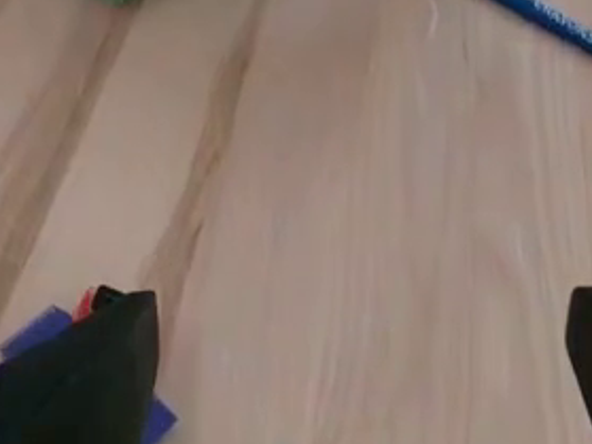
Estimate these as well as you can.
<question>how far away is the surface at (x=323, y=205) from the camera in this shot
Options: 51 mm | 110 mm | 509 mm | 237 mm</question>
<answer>237 mm</answer>
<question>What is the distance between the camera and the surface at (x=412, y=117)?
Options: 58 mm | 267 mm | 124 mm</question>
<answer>267 mm</answer>
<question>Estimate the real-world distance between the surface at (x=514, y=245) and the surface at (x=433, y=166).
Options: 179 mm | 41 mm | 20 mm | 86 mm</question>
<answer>41 mm</answer>
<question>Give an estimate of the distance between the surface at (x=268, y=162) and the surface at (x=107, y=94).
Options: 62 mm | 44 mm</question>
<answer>62 mm</answer>
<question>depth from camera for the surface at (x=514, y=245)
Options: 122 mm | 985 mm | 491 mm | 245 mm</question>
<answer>245 mm</answer>
